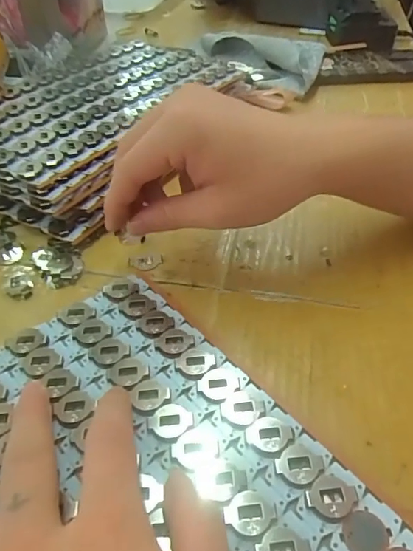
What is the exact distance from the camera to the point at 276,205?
0.828ft

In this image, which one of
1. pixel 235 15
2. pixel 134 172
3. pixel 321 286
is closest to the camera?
pixel 134 172

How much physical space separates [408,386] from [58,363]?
0.601 ft

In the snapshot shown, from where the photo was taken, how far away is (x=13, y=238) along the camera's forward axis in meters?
0.333

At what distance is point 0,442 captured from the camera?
0.711 ft

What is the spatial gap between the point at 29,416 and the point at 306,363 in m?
0.139

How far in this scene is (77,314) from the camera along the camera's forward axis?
27.1 cm

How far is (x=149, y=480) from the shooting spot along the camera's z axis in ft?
0.658

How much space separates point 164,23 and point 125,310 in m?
0.600

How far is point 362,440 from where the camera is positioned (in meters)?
0.218

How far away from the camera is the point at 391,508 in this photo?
0.633ft

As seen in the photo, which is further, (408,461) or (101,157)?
(101,157)

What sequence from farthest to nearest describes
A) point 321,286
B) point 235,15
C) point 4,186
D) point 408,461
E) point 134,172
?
point 235,15 > point 4,186 > point 321,286 > point 134,172 > point 408,461

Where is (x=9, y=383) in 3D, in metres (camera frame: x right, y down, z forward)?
(-0.100, 0.055, 0.242)

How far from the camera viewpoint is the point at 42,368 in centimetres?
24.5

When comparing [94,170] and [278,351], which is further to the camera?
[94,170]

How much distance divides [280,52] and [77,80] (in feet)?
0.812

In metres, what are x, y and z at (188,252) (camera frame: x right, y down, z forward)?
(-0.012, -0.016, 0.315)

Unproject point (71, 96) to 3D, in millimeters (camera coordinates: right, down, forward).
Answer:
(-117, -157, 405)

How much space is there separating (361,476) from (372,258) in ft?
0.502

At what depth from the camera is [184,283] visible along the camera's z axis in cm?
29.6

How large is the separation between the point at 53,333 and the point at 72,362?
0.024 metres

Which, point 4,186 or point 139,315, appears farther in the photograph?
point 4,186
